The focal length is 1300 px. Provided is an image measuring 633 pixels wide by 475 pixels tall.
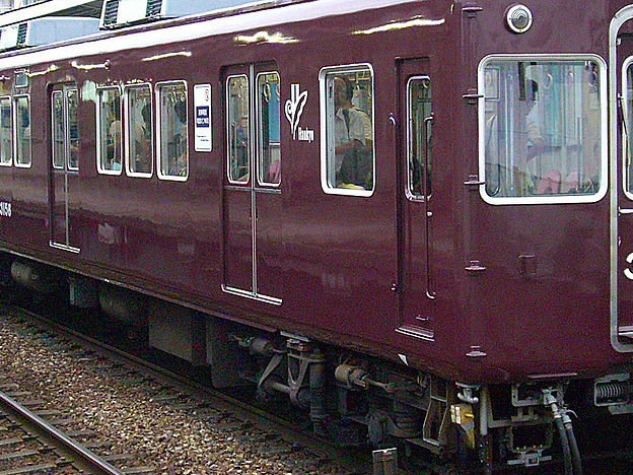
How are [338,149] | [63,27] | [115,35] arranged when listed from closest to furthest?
[338,149], [115,35], [63,27]

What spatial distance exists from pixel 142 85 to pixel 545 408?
5.02 metres

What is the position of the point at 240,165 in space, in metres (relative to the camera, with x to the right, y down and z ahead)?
(-0.53, -0.51, 9.18)

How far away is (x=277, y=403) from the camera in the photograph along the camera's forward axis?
1047cm

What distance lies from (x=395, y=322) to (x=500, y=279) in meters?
0.81

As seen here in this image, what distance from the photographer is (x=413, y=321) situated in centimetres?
718

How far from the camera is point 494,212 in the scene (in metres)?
6.73

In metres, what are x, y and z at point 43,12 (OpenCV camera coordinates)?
(-4.20, -3.46, 19.84)

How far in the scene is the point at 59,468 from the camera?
349 inches

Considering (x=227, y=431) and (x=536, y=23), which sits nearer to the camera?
(x=536, y=23)

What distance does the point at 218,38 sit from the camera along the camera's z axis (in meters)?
9.28

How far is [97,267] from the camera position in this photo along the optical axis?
39.7ft

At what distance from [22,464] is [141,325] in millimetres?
4762

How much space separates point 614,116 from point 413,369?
1808 millimetres

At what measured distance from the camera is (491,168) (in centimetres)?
675

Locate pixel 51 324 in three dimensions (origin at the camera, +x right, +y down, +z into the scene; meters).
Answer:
(-2.98, 0.98, 14.57)

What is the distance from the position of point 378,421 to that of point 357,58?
7.31 ft

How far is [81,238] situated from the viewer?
12.4 m

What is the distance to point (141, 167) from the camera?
35.8ft

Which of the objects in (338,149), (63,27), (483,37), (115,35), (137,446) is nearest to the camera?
(483,37)

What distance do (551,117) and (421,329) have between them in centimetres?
133

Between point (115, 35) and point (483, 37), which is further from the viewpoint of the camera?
point (115, 35)
